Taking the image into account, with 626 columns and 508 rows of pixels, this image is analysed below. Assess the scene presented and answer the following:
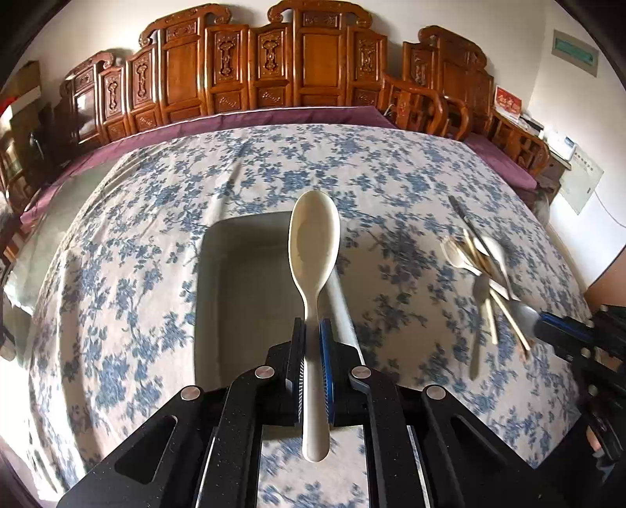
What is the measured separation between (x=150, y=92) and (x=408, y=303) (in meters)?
1.47

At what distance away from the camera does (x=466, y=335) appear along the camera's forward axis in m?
0.23

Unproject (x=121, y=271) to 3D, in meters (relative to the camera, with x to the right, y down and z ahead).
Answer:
(-0.264, 0.008, 0.255)

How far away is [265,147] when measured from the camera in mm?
459

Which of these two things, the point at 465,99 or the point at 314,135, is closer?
the point at 314,135

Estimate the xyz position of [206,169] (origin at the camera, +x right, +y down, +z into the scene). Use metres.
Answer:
(-0.203, -0.185, 0.403)

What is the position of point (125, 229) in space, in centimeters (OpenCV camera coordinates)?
(-30.6, -6.0, 30.3)

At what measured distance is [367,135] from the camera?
52.9 cm

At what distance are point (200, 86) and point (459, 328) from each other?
4.478ft

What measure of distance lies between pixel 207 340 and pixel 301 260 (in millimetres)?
116

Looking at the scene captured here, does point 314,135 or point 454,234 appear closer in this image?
point 454,234

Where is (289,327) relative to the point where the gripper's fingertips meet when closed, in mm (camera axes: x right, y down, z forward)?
(-22, 25, 98)

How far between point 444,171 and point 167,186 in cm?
57.5

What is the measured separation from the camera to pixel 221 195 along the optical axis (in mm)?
348

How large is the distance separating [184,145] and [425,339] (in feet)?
2.07

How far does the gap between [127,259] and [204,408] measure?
310 mm

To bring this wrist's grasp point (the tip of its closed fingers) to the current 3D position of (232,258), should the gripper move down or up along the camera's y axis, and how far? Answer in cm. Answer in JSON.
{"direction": "up", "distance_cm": 4.3}

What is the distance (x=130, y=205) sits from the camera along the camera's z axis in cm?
34.0

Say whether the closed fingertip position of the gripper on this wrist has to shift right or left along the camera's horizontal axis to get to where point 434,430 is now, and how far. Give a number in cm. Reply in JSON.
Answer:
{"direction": "right", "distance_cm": 3.5}

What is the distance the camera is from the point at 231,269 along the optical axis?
0.26m

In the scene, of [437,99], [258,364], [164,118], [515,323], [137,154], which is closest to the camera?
[258,364]

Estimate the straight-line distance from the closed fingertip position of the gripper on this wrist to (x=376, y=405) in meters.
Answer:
0.07

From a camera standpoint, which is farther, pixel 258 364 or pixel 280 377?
pixel 258 364

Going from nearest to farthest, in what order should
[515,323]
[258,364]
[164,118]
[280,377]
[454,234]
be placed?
[280,377], [258,364], [515,323], [454,234], [164,118]

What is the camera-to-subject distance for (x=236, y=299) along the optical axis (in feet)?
0.79

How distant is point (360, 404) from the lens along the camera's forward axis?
0.07m

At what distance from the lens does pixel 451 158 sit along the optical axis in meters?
0.51
